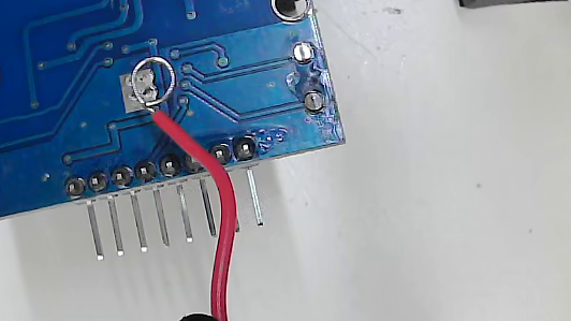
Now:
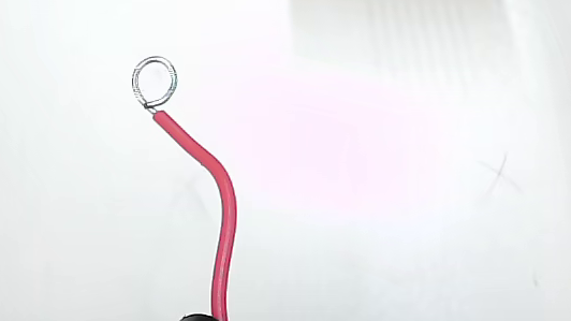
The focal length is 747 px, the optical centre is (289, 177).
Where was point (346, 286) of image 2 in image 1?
out of view
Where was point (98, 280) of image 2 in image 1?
out of view
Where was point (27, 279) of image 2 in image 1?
out of view
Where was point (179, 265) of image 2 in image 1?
out of view
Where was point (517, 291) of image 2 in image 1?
out of view
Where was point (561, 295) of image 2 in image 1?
out of view
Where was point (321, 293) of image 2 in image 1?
out of view
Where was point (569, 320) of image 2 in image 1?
out of view
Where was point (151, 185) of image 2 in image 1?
out of view
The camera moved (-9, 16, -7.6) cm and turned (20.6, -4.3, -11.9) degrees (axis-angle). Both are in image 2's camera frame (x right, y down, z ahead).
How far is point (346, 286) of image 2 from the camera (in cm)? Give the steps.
Match in image 1: out of view, so can't triangulate
Estimated depth: about 24.2 cm
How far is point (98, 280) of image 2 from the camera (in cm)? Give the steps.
Match in image 1: out of view, so can't triangulate
Estimated depth: about 24.2 cm
